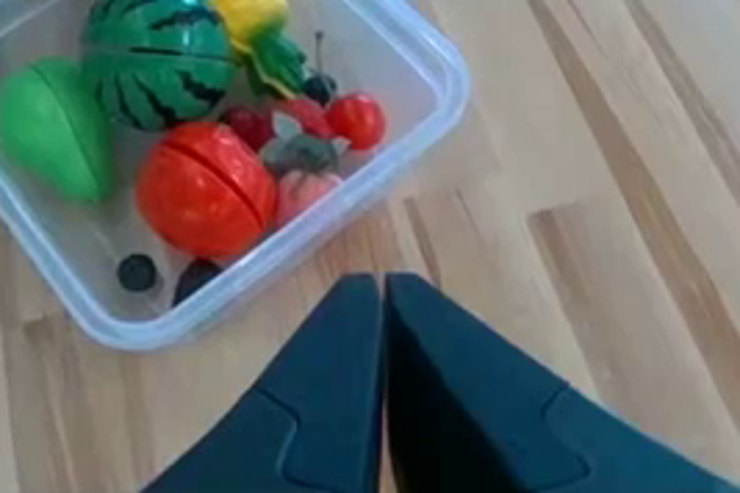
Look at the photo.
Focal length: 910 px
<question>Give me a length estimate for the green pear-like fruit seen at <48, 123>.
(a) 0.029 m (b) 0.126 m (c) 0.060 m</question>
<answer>(c) 0.060 m</answer>
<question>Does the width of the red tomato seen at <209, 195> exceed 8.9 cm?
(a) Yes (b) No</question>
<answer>(b) No</answer>
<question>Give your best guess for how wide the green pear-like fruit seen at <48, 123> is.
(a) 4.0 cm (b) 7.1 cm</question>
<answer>(a) 4.0 cm</answer>
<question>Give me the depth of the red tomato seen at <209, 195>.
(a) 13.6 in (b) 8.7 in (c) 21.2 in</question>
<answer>(a) 13.6 in</answer>
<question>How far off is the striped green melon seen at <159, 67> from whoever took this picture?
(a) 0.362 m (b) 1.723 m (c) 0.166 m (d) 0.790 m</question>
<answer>(a) 0.362 m</answer>
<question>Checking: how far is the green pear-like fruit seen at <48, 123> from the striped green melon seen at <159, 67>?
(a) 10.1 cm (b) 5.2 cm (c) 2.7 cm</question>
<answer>(b) 5.2 cm</answer>
